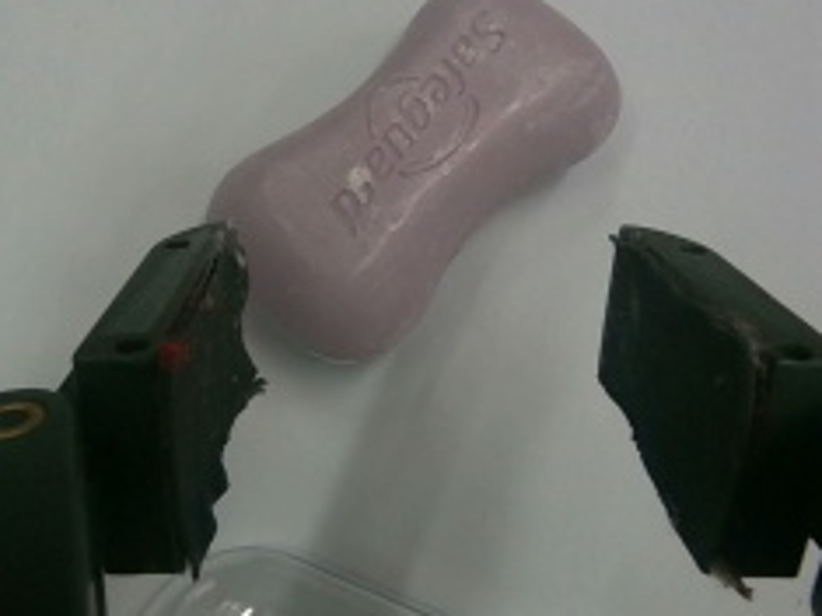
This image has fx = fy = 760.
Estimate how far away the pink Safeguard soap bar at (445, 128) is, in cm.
16.0
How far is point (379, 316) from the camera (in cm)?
14.6
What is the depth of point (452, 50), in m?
0.157
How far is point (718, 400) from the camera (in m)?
0.077
